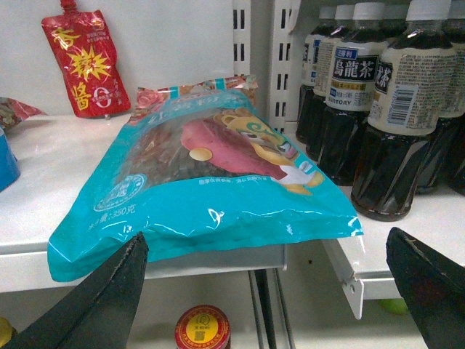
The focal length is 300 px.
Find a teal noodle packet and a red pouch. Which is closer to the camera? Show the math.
Teal noodle packet: at (196, 174), depth ≈ 22.4 cm
Red pouch: at (78, 35), depth ≈ 43.8 cm
Depths: 22.4 < 43.8
Closer to the camera: teal noodle packet
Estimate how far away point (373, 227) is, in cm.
30.6
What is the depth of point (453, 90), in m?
0.300
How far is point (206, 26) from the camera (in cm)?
46.8
